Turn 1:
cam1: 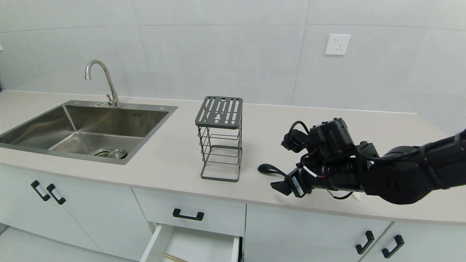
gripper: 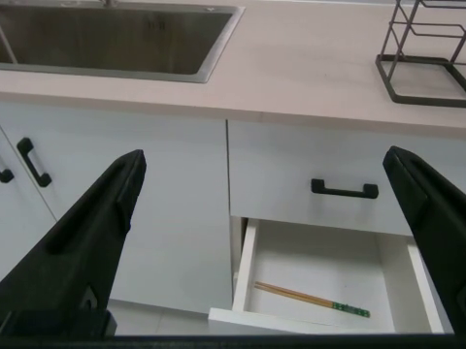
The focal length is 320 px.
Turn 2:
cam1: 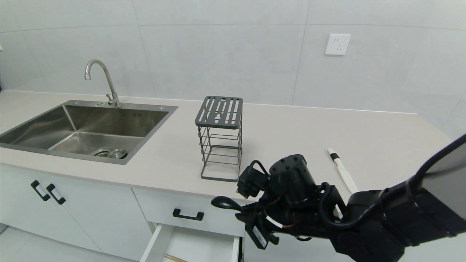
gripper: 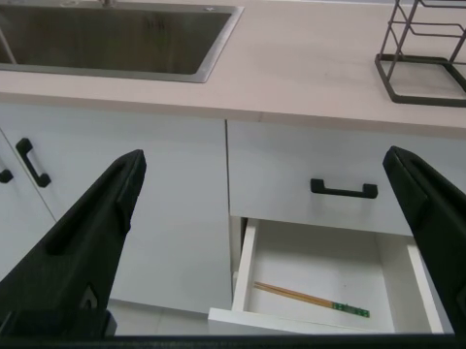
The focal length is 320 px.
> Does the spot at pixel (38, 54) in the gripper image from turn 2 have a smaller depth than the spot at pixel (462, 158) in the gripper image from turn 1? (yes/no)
no
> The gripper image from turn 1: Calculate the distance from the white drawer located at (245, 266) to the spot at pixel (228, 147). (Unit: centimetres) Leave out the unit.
21.6
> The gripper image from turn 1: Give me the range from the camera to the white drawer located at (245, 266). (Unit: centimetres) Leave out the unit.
55.4
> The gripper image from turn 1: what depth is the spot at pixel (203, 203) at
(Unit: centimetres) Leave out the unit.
57.2
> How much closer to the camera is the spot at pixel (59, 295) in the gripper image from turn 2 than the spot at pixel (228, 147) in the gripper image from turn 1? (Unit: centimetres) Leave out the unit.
41.6
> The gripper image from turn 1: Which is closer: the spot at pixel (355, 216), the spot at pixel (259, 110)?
spot at pixel (259, 110)
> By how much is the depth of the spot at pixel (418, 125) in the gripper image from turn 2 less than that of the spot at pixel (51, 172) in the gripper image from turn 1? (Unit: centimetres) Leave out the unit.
19.4
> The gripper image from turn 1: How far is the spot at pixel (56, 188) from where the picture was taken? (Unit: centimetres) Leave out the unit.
61.3
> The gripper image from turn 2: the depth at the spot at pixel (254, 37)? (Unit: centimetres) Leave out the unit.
64.5
